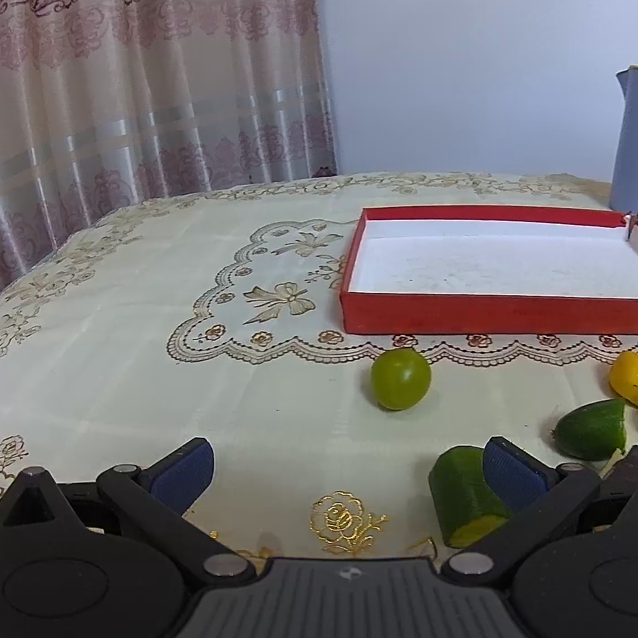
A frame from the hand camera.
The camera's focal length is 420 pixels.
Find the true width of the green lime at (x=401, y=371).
About 1.3 in.
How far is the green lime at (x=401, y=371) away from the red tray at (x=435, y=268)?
About 6.8 in.
